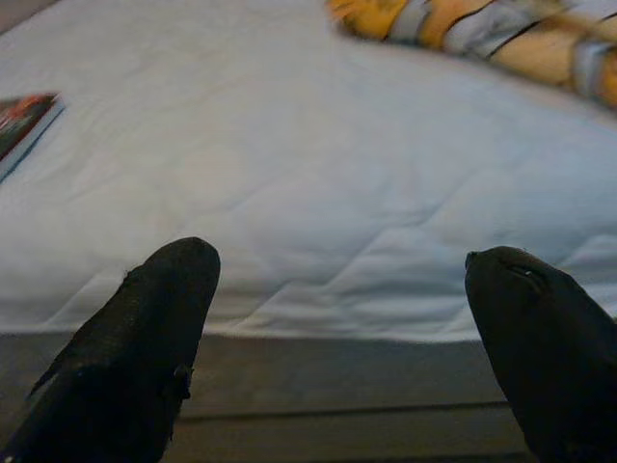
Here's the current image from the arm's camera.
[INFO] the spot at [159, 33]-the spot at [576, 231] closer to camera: the spot at [576, 231]
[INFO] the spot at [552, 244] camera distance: 35.5 cm
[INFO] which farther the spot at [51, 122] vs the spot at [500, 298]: the spot at [51, 122]
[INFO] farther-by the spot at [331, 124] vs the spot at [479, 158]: 7.0 cm
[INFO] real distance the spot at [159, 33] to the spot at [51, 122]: 34.1 cm
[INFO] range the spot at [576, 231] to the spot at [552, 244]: 2.4 cm
